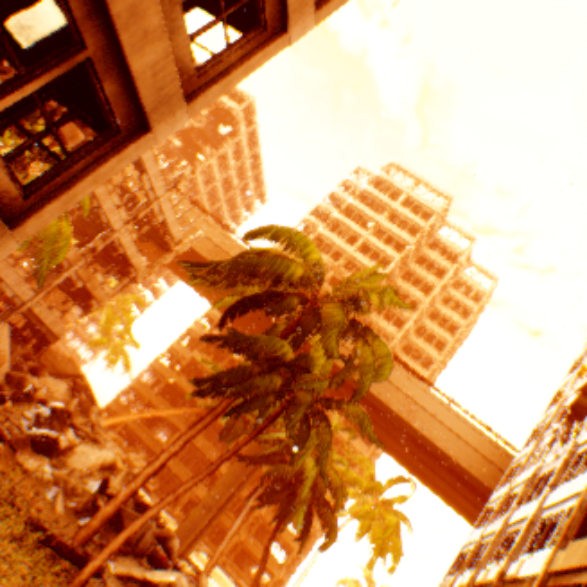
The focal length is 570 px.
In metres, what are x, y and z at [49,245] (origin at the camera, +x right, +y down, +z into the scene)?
(-8.52, -1.86, 20.86)

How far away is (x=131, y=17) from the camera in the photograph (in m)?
6.80

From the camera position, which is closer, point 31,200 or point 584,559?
point 31,200

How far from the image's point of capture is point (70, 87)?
29.0ft

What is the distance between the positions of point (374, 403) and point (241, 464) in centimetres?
1097

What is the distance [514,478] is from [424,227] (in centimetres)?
4198

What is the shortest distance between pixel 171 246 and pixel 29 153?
19987mm

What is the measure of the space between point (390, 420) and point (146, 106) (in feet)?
137

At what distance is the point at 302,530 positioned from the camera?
36106 mm

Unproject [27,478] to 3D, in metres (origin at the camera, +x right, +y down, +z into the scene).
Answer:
(-8.78, 5.96, 21.03)

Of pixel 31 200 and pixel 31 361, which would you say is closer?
pixel 31 200

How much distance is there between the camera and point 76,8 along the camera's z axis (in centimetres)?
634

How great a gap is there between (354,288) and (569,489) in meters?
10.6

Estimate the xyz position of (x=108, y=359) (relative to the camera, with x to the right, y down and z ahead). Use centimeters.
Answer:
(-1759, 590, 5836)

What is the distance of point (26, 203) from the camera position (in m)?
7.70

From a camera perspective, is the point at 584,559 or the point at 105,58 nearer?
the point at 105,58

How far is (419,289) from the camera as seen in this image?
7711 cm

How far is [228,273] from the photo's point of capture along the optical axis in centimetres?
1904

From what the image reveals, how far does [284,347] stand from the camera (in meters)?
16.4

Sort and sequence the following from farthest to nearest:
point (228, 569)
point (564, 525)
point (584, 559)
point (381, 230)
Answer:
point (381, 230) → point (228, 569) → point (564, 525) → point (584, 559)

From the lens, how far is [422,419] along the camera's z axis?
42865mm

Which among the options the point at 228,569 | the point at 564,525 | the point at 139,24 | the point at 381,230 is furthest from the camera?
the point at 381,230

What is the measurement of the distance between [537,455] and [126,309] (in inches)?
1635
